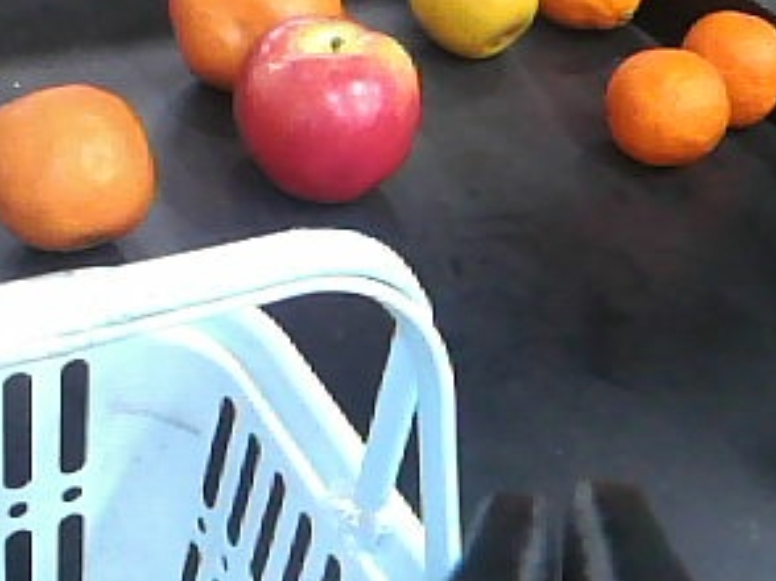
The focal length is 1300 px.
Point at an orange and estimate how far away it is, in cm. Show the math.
Pixel: (67, 149)
Edges: (47, 89), (86, 245)
Size in pixels = √((86 − 47)² + (245 − 89)²) = 161 px
Physical size ≈ 7.2 cm
Depth = focal length × physical size / size in pixels = 1300 × 7.2 / 161 = 58.1 cm
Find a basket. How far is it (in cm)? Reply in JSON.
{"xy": [77, 537], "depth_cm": 43.3}
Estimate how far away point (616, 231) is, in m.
0.74
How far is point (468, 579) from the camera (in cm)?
9.7
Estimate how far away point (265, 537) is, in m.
0.40
